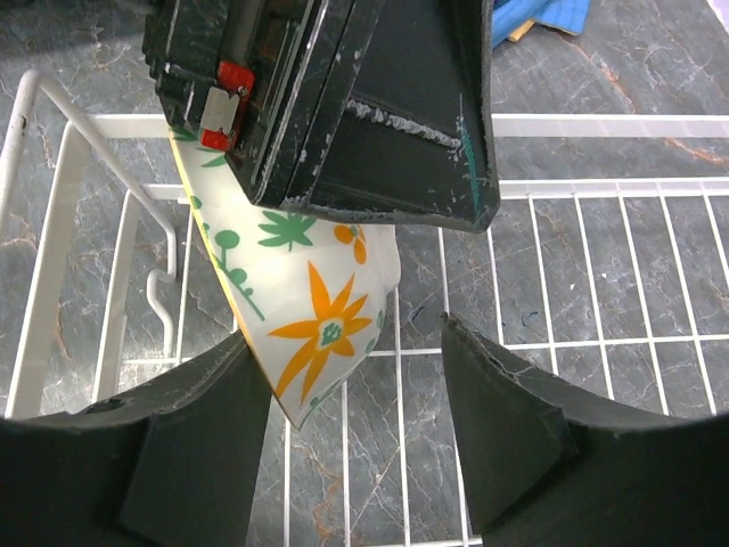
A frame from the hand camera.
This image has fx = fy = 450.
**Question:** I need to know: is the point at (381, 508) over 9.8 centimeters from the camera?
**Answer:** yes

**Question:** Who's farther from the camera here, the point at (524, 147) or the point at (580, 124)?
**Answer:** the point at (524, 147)

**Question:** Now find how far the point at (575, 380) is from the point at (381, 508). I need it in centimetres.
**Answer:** 13.5 centimeters

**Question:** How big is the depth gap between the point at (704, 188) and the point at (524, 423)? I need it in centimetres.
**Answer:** 18.0 centimeters

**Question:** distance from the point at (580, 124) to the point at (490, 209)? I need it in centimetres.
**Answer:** 8.5 centimeters

